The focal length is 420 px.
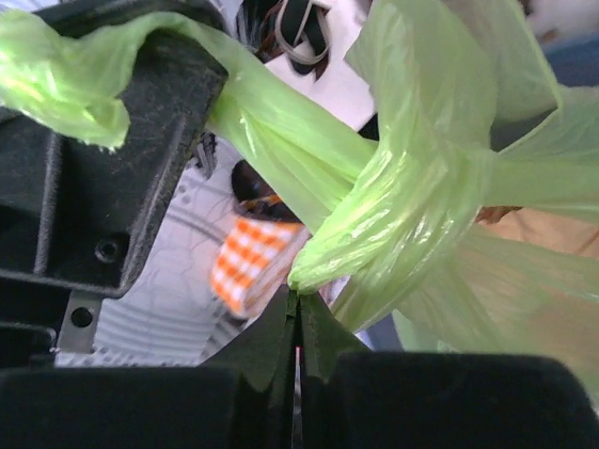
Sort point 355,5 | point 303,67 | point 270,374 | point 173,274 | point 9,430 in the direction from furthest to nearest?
1. point 173,274
2. point 303,67
3. point 355,5
4. point 270,374
5. point 9,430

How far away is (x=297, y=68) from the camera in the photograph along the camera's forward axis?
0.677 metres

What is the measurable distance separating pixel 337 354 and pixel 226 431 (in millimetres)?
49

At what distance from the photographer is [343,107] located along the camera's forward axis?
0.632m

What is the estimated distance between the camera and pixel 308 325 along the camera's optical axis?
101 mm

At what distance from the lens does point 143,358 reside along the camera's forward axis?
0.754 meters

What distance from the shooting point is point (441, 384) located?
0.032 meters

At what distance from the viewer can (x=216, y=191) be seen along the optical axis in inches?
30.23

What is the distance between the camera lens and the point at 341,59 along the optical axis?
0.619 m

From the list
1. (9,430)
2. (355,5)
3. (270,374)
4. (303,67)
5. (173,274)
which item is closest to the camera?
(9,430)

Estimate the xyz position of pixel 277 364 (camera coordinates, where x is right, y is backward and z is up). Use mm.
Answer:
(-4, -78, -27)

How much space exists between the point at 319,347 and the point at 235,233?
686mm

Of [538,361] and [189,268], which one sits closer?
[538,361]

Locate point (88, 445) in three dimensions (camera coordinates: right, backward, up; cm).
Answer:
(-1.6, -3.0, -1.6)

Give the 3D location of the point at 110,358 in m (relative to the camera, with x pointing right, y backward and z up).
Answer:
(-0.333, -0.715, -0.237)

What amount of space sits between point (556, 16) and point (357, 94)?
26.2 centimetres

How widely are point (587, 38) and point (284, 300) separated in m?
0.245

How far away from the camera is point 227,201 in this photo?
787 millimetres

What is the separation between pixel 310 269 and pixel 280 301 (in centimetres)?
1.5

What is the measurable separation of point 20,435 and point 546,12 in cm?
66.7

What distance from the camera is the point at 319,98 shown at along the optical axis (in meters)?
0.680

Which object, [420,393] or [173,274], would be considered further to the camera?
[173,274]
